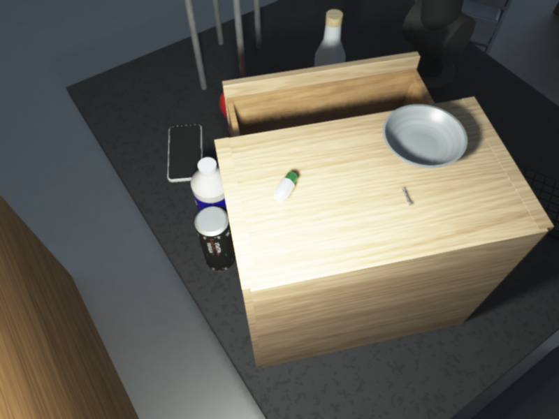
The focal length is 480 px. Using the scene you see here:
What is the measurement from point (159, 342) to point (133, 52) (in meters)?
1.420

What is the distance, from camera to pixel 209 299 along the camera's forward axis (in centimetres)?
81.0

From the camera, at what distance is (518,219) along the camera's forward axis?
537 mm

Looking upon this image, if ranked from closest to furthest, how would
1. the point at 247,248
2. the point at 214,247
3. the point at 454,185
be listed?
the point at 247,248, the point at 454,185, the point at 214,247

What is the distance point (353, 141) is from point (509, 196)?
7.63 inches

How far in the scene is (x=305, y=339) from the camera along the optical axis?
67.4 cm

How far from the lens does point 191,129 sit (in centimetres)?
100.8

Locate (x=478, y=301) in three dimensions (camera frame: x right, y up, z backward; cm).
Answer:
(29.2, -13.5, -69.8)

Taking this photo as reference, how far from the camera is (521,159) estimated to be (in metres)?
0.969

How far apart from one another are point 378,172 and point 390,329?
10.98 inches

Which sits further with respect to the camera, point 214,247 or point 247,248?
point 214,247

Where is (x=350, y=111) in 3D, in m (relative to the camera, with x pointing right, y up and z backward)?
(0.115, 0.160, -0.774)

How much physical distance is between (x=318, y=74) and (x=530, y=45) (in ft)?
6.595

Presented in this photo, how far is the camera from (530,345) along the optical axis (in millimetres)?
764

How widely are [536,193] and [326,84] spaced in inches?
19.01

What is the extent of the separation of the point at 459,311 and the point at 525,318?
6.08 inches

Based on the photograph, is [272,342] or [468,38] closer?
[272,342]

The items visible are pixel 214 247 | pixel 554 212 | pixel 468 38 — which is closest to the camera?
pixel 214 247

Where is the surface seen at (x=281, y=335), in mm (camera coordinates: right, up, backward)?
(3, -168, -635)

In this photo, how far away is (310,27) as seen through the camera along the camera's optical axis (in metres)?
1.202

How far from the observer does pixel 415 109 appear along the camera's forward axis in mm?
603

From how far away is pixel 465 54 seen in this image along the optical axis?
3.749ft
